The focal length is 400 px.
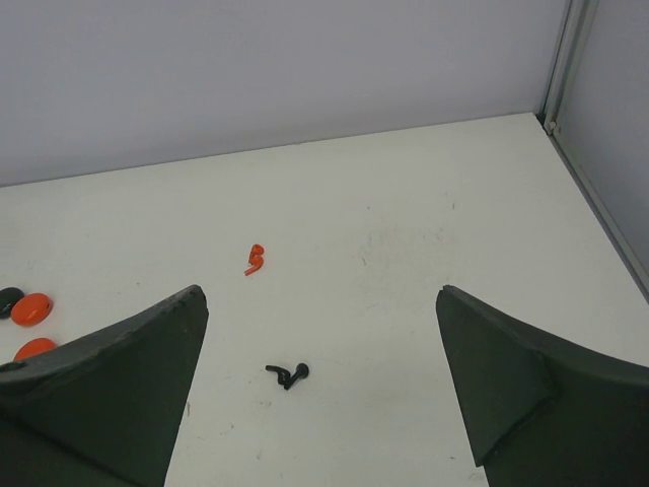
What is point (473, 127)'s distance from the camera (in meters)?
0.65

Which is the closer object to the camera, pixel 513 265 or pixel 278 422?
pixel 278 422

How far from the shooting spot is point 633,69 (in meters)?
0.46

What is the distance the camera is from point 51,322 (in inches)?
21.08

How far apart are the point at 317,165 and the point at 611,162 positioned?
417 mm

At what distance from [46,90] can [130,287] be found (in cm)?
41.0

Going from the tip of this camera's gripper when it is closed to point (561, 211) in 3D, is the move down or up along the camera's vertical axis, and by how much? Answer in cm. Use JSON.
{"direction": "up", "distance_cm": 6.2}

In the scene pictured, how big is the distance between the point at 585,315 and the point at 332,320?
26.9 cm

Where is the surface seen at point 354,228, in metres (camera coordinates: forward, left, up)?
(0.547, -0.039, 0.024)

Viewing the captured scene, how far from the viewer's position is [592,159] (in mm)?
556

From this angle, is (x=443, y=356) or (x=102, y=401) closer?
(x=102, y=401)

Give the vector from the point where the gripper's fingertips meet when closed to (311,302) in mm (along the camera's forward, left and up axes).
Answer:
(331, 16, -51)

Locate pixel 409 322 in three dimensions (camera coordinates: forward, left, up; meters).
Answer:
(0.439, -0.092, -0.084)

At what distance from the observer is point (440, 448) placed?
351 millimetres

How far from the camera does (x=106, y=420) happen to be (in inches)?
3.18

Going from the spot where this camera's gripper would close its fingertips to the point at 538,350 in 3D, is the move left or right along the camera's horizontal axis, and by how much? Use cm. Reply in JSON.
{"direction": "right", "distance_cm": 4.7}

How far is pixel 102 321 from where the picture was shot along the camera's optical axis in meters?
0.52

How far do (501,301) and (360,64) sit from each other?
0.42m

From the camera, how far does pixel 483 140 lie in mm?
624

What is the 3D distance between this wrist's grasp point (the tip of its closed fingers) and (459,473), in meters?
0.28

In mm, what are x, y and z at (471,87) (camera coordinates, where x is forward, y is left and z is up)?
(647, -239, 262)

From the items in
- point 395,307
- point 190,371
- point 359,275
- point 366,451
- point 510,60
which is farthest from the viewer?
point 510,60

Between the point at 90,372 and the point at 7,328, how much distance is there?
62.0 cm

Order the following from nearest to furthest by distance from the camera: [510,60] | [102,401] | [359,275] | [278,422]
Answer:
[102,401], [278,422], [359,275], [510,60]

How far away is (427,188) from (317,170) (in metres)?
0.18

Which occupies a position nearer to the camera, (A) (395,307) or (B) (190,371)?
(B) (190,371)

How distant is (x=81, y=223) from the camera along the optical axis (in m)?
0.67
